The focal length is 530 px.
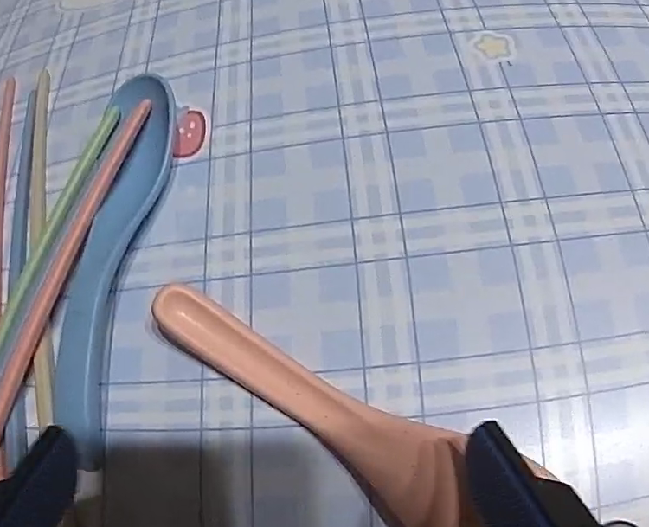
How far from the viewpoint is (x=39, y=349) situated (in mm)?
170

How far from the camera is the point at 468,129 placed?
186 millimetres

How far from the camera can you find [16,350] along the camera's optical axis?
0.162 meters

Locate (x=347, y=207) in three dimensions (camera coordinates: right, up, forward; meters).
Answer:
(0.008, 0.019, 0.181)

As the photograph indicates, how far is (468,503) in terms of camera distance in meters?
0.121

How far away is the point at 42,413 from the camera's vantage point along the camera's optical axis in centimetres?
16.0

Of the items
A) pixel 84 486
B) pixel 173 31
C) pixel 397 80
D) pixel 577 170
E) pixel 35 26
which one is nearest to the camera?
pixel 84 486

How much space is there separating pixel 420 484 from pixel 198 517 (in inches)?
2.68

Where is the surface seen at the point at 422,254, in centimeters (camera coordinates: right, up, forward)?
(3.2, 0.3, 16.9)

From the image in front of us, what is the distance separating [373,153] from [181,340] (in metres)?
0.093

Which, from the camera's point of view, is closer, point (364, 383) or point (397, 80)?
point (364, 383)

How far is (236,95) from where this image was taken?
210 mm

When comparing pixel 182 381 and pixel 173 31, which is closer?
pixel 182 381

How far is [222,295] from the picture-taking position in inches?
6.86

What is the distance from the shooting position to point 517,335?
154 mm

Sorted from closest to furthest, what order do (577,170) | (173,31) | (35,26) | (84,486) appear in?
1. (84,486)
2. (577,170)
3. (173,31)
4. (35,26)

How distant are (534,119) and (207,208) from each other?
0.413 ft

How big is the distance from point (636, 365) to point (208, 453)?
0.446 feet

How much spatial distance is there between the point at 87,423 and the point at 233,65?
157 millimetres

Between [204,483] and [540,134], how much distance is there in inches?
6.51

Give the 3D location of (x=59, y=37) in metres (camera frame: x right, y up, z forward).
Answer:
(-0.147, 0.131, 0.256)

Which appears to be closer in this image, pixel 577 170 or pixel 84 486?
pixel 84 486

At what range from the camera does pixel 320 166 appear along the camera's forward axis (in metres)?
0.189
